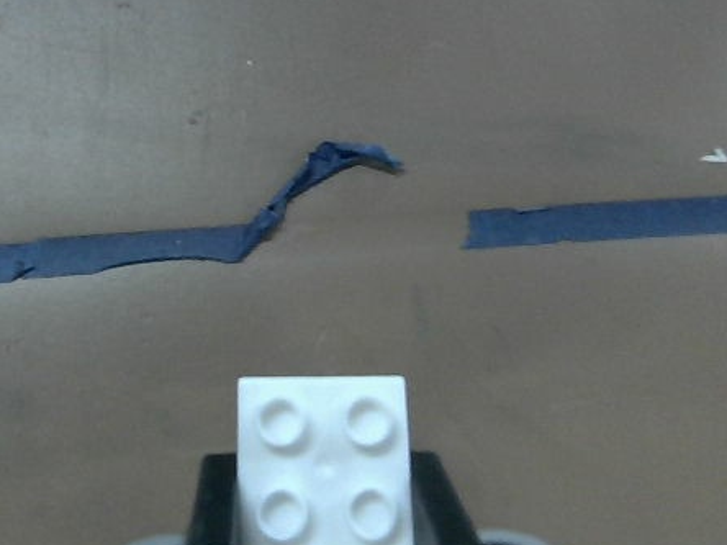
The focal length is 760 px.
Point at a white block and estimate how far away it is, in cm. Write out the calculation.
Pixel: (323, 441)
Opposite edges: (238, 467), (408, 467)
Apparent size = 408 - 238 = 170 px
Physical size ≈ 3.1 cm
Distance = focal length × physical size / apparent size = 760 × 3.1 / 170 = 13.9 cm
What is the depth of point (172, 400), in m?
0.182
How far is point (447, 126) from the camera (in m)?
0.202
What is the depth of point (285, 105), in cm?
20.3
